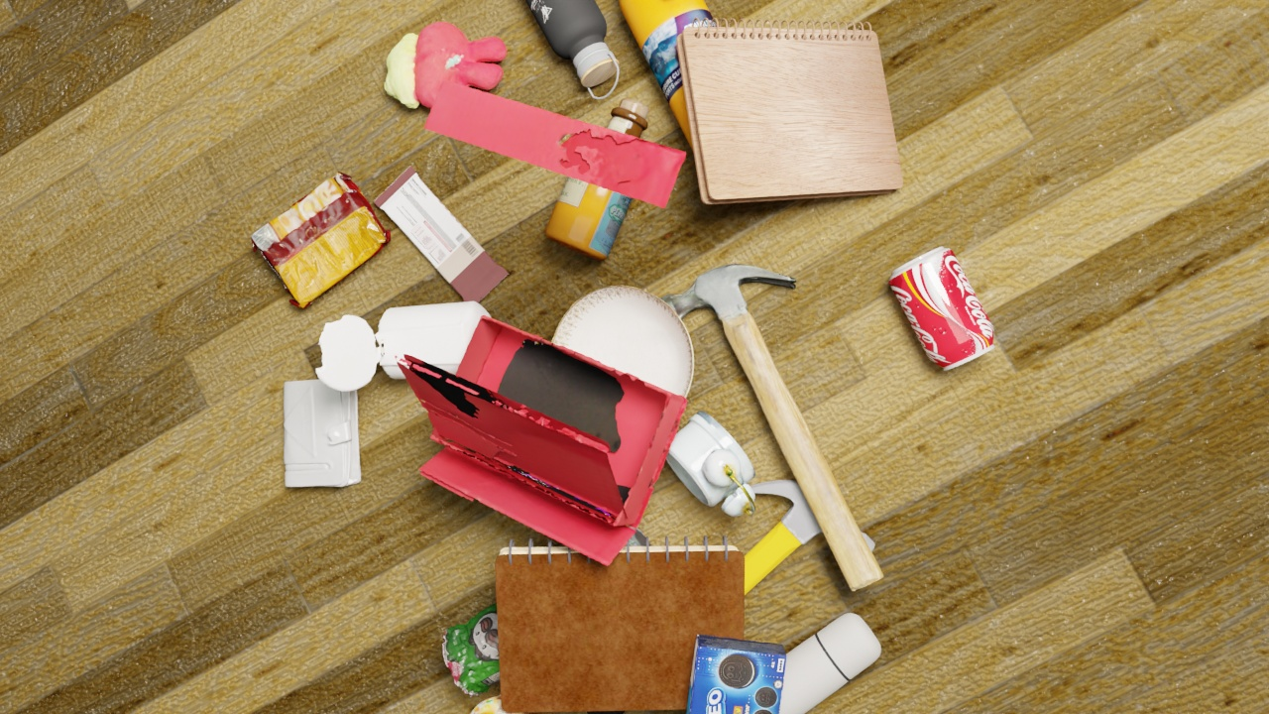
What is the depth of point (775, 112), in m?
0.838
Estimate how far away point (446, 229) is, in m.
0.945
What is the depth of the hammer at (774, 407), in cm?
86.7
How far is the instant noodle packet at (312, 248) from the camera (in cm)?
95.7
